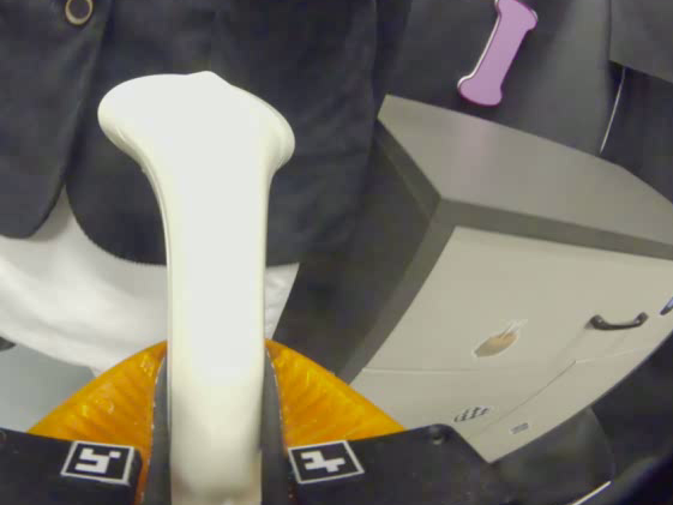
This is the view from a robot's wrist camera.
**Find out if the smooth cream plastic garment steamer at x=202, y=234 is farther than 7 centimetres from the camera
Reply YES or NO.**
YES.

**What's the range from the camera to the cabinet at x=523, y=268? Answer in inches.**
Close to 9.6 inches.

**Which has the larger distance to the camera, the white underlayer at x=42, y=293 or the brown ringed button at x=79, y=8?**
I'd go with the white underlayer.

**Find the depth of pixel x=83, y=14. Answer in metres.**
About 0.153 metres.

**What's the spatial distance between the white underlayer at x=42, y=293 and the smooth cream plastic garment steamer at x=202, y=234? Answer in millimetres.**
I'd say 255 millimetres.

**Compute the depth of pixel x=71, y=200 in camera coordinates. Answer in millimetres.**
224 millimetres.

